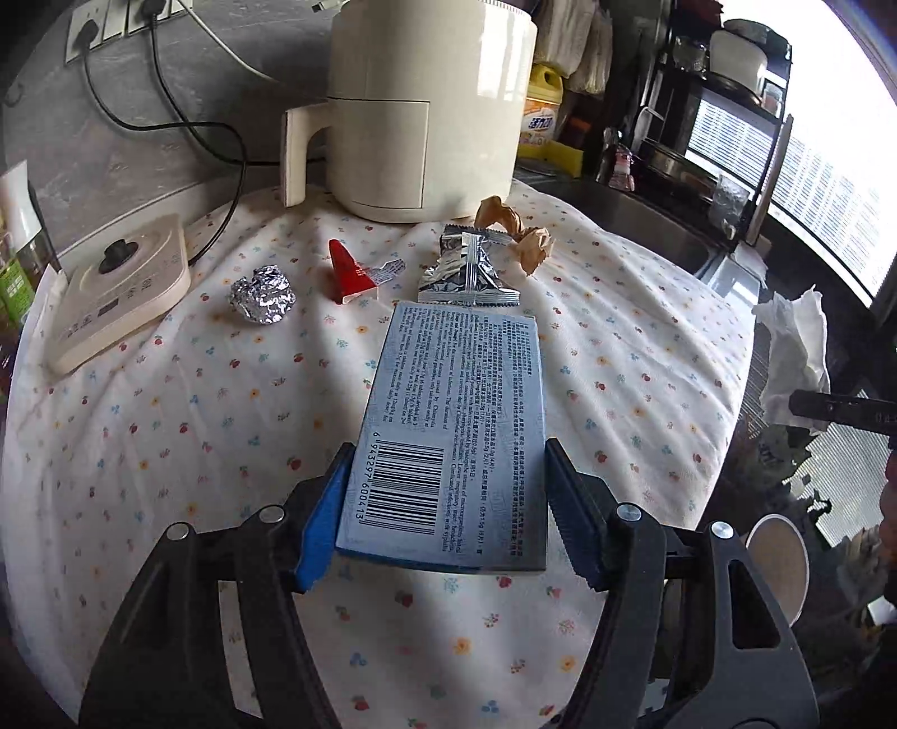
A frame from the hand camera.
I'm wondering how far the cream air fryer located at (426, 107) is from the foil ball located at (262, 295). ~21.0 centimeters
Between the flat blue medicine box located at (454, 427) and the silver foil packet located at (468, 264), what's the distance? 17.1 centimeters
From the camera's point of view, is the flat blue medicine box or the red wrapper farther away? That's the red wrapper.
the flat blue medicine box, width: Somewhere near 6.0 centimeters.
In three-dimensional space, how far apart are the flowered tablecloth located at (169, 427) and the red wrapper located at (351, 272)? Approximately 16.3 centimeters.
